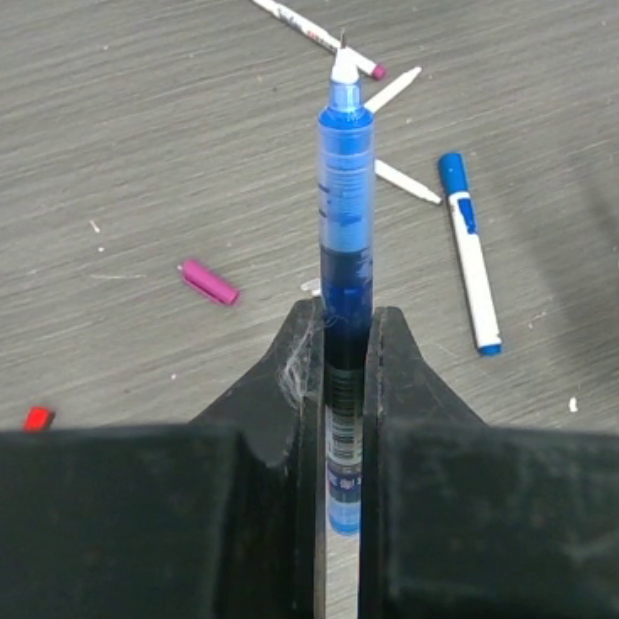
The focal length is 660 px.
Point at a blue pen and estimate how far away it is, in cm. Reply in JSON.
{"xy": [344, 123], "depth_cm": 10.2}
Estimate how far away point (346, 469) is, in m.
0.138
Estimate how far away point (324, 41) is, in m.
0.504
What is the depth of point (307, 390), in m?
0.094
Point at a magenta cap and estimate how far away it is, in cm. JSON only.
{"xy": [199, 277], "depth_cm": 43.7}
